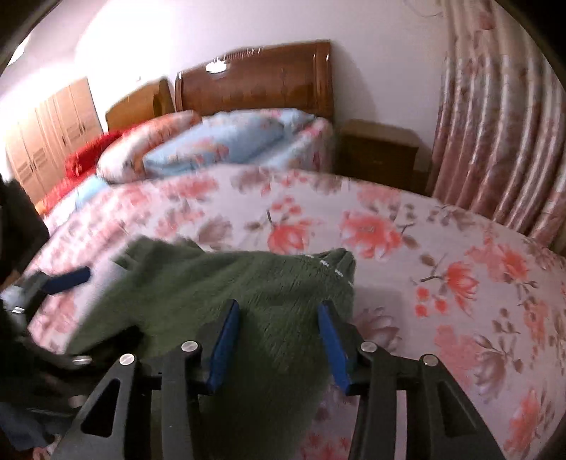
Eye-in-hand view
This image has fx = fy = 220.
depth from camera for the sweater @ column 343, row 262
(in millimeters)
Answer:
150
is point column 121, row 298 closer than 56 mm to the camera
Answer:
nope
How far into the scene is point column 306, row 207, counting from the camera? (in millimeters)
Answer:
275
